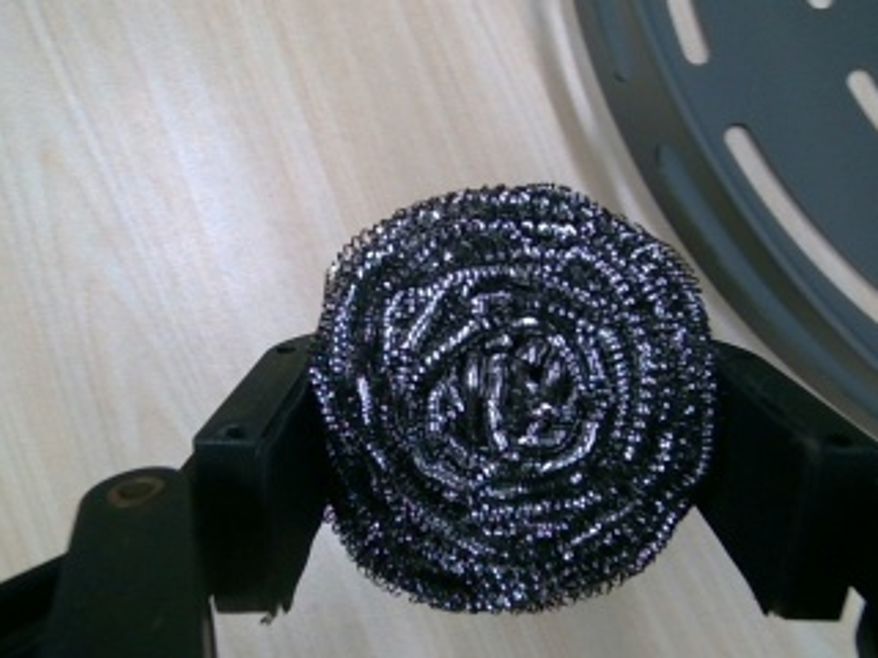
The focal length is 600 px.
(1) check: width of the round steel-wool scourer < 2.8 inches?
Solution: yes
